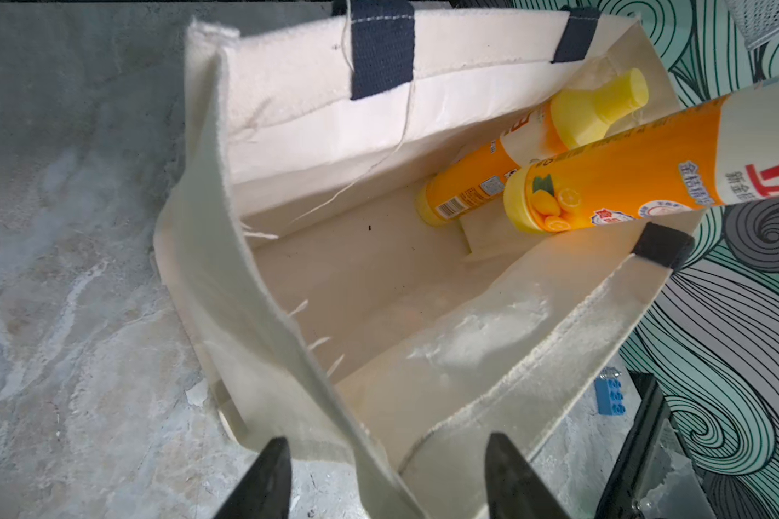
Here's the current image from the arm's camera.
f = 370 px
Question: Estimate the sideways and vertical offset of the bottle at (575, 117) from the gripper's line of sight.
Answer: Right 5.7 in, then up 1.5 in.

